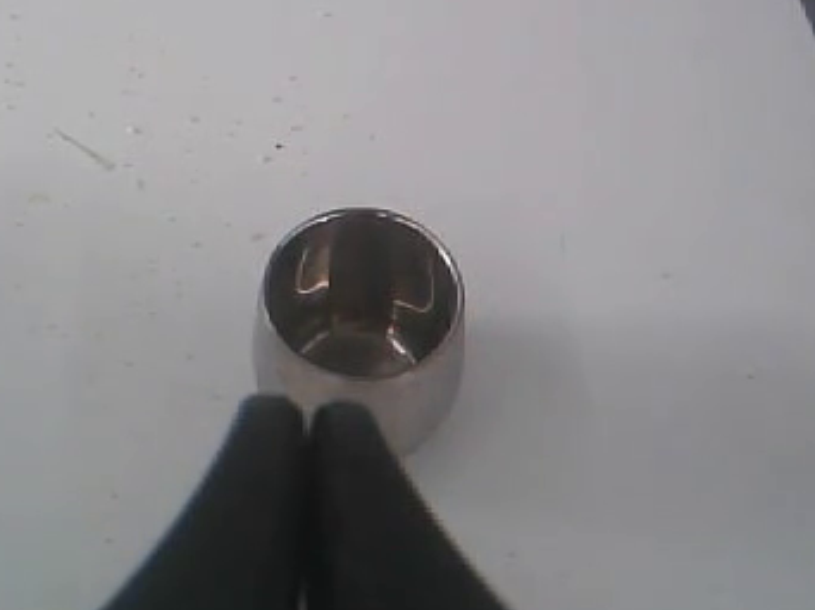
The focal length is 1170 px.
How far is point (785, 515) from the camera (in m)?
0.41
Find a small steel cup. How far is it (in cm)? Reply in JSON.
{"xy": [361, 310], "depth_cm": 43.7}
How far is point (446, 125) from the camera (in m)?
0.53
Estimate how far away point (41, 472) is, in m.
0.42
